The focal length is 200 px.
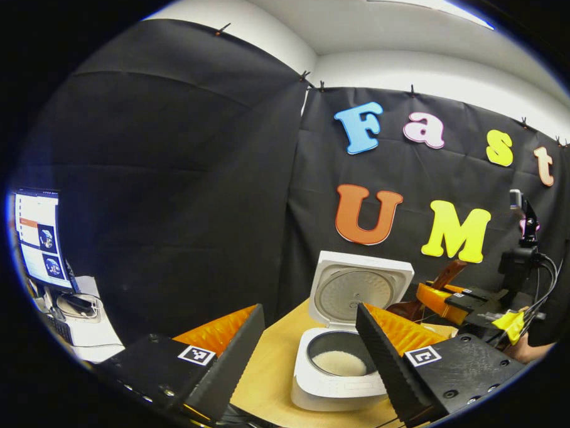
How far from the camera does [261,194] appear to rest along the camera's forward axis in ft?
2.942

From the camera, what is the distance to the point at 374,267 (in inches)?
14.14

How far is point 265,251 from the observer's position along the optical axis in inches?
37.09

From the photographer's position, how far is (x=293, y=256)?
100.0 centimetres

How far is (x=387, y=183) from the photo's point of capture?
2.752 ft

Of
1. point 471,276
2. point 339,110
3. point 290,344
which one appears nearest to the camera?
point 290,344

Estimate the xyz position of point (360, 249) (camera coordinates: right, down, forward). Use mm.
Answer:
(345, 186, 867)

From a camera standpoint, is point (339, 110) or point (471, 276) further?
point (339, 110)

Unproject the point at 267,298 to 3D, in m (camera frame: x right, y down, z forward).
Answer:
(-0.109, 0.504, 0.971)

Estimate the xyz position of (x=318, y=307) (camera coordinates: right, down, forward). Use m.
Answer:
(0.072, 0.252, 0.422)

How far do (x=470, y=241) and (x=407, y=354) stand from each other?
942mm

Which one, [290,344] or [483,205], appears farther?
[483,205]

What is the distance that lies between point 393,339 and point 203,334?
4.31 inches

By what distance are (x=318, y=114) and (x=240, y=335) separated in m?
1.185

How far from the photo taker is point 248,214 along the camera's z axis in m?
0.856

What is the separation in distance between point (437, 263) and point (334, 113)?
3.440 feet

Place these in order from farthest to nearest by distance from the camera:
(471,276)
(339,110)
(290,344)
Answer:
(339,110)
(471,276)
(290,344)

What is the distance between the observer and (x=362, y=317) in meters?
0.121

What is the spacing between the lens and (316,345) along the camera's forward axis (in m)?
0.377

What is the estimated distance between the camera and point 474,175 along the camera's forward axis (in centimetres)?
60.3

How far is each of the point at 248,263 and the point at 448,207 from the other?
37.90 inches

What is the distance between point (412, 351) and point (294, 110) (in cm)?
116.1

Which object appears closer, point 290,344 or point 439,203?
point 290,344
